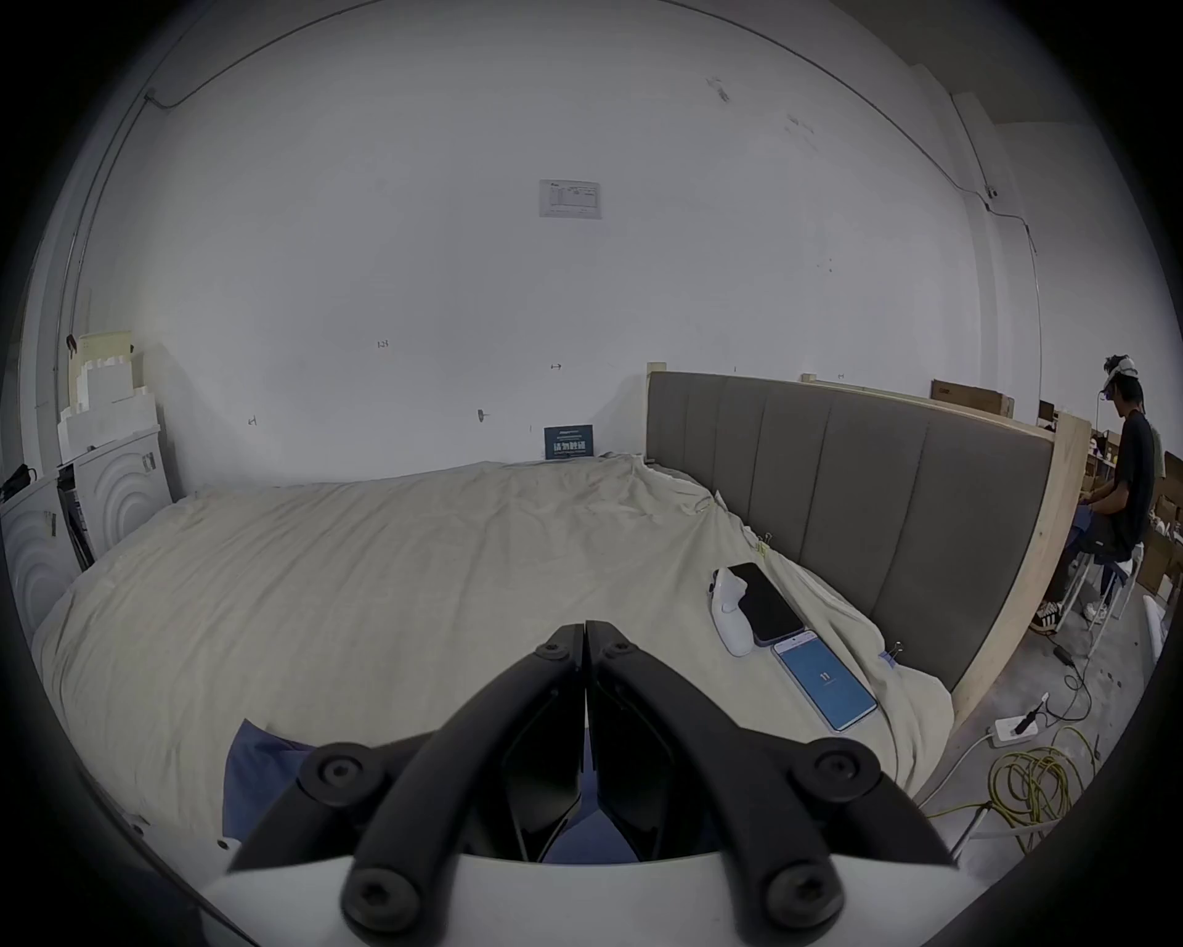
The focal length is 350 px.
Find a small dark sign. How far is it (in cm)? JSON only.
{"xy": [564, 442], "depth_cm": 127.1}
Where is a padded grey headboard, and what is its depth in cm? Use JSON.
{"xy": [872, 488], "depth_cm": 35.8}
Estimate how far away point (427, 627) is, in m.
0.426
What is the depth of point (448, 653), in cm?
38.4
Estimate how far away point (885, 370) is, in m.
1.545
